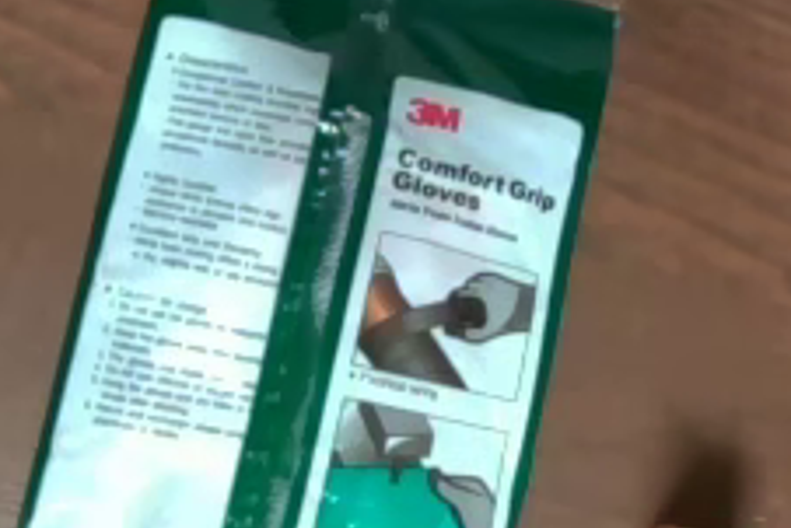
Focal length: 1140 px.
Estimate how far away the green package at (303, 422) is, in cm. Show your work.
Real size ≈ 13.4 cm
Opposite edges: (62, 374), (529, 467)
Apparent size = √((529 − 62)² + (467 − 374)²) = 476 px
Distance from the camera = focal length × real size ÷ apparent size = 1140 × 13.4 ÷ 476 = 32.1 cm
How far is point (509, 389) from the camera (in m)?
0.334
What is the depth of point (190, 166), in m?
0.322
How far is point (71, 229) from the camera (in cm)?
32.4
